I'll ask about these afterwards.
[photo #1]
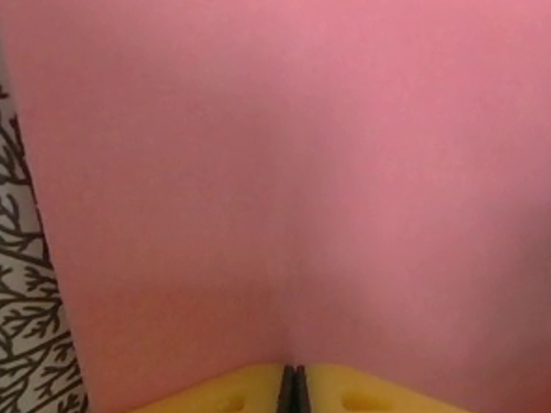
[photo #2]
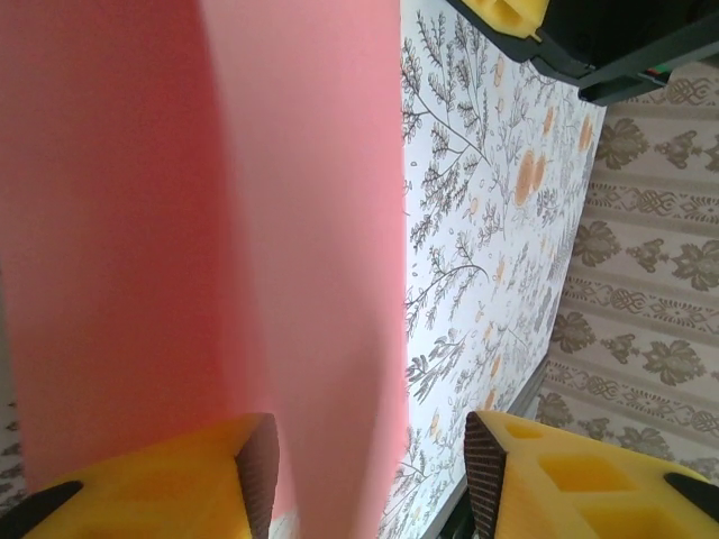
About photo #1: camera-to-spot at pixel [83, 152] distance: 7.3 cm
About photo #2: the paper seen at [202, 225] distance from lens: 9.4 cm
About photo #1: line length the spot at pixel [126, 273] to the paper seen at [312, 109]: 2.8 cm
